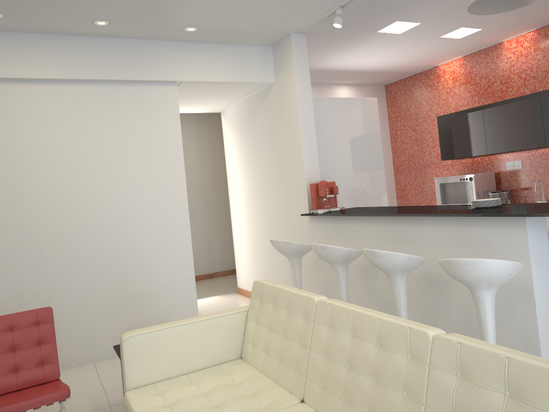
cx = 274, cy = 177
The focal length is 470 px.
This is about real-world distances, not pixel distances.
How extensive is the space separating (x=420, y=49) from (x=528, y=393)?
570 centimetres

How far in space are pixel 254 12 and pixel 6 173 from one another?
2.75 meters

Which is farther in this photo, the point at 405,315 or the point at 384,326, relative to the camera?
the point at 405,315

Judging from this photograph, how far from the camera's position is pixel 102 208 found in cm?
473

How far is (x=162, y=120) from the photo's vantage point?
16.6 ft

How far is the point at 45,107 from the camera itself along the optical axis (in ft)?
15.0

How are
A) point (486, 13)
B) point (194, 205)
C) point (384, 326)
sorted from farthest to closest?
point (194, 205), point (486, 13), point (384, 326)

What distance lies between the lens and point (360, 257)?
4385mm

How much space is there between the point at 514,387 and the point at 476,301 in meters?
1.44

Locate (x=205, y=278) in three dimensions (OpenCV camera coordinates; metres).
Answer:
(-1.27, 1.83, 8.69)

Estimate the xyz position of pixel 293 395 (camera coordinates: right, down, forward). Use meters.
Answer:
(0.10, 1.10, 2.39)

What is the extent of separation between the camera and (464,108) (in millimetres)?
7014

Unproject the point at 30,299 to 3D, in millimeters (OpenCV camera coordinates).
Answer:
(-2258, 1127, 4398)

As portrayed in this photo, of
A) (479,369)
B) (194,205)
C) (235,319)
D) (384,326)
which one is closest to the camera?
(479,369)

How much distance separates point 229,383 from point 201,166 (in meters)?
6.40

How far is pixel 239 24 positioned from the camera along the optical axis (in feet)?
15.7

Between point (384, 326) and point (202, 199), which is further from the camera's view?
point (202, 199)

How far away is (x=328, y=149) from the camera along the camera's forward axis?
553 centimetres

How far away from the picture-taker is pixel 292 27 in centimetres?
504

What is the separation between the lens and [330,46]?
5882mm

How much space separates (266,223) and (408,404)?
14.6 ft

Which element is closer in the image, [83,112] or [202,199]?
[83,112]

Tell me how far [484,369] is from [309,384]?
40.7 inches
